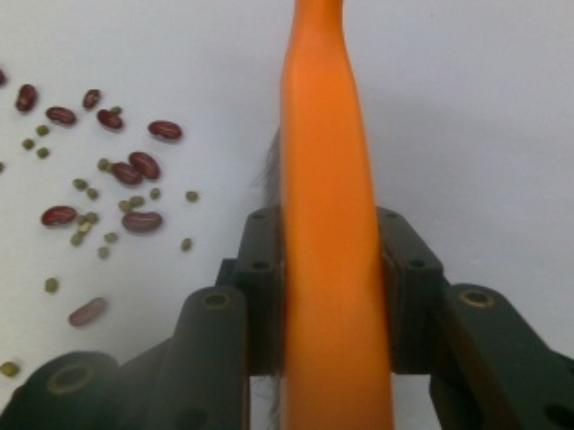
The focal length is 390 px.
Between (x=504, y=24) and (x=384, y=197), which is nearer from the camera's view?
(x=384, y=197)

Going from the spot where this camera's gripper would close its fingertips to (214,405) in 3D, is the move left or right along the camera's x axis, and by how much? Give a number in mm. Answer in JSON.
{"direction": "left", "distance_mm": 18}

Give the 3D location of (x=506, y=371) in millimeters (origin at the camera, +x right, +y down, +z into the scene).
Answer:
(29, 21, 52)

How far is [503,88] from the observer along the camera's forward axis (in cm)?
19.5

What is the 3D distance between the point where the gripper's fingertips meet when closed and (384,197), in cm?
6.8

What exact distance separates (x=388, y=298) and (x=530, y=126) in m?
0.16

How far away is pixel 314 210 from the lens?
0.08 m

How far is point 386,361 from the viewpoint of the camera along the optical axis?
74mm

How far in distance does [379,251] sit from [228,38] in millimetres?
171

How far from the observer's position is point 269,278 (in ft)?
0.24

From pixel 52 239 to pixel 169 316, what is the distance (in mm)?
61

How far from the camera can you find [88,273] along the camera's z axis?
0.15 metres

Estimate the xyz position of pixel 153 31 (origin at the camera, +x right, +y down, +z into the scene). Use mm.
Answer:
(-73, -100, 210)

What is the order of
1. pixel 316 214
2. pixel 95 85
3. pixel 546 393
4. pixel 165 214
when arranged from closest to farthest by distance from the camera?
pixel 546 393 < pixel 316 214 < pixel 165 214 < pixel 95 85

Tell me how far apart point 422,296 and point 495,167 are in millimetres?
128

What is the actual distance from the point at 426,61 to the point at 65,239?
192mm

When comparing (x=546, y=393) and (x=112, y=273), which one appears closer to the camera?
(x=546, y=393)

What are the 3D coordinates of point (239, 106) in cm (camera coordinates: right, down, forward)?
(-2.3, -5.3, 18.9)

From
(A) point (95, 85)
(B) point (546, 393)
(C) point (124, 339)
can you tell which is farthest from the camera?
(A) point (95, 85)

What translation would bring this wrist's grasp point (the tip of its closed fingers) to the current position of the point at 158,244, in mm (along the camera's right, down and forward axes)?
(-61, 4, 47)

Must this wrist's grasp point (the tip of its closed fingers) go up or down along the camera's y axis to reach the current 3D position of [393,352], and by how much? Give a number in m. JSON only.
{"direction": "down", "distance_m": 0.019}

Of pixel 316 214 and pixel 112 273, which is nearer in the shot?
pixel 316 214

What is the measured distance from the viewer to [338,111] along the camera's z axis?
0.08m

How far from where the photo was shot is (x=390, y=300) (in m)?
0.08

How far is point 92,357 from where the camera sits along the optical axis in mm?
61

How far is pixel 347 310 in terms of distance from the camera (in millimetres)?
75

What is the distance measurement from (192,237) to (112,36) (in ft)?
0.42
